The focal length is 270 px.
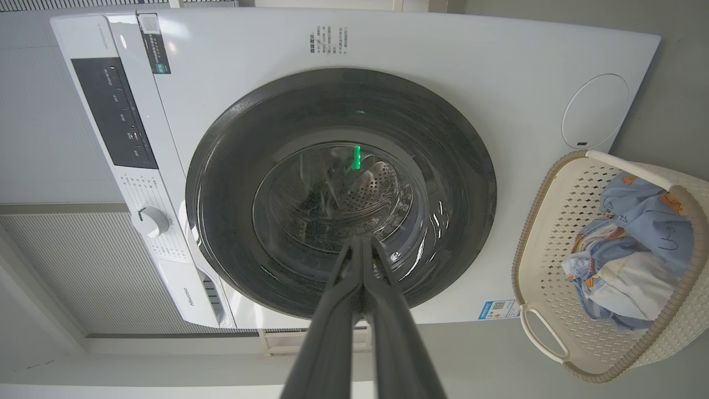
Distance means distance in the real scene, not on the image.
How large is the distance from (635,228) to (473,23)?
33.3 centimetres

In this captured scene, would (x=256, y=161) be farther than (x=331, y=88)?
Yes

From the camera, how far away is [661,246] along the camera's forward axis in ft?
1.033

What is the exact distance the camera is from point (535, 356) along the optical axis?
684mm

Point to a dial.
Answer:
[151,220]

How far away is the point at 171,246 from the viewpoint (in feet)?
1.621

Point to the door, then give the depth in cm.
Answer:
(460, 167), 40.0 cm

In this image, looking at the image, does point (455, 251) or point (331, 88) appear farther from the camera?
point (455, 251)

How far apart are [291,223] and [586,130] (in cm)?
50.4

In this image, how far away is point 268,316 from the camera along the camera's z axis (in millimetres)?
618

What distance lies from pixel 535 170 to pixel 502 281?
0.883ft

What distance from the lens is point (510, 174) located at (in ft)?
1.459

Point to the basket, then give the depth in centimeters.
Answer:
(559, 221), 46.1 centimeters

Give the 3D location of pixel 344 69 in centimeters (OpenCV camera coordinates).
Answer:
(-1.3, -15.4, 32.8)

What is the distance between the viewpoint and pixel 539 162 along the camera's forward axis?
435 millimetres

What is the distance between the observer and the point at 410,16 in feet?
1.063

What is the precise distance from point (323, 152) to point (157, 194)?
275mm

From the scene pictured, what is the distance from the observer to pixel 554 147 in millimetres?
422

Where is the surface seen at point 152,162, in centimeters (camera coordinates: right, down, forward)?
(-30.6, -5.4, 40.8)

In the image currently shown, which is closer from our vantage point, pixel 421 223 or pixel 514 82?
pixel 514 82
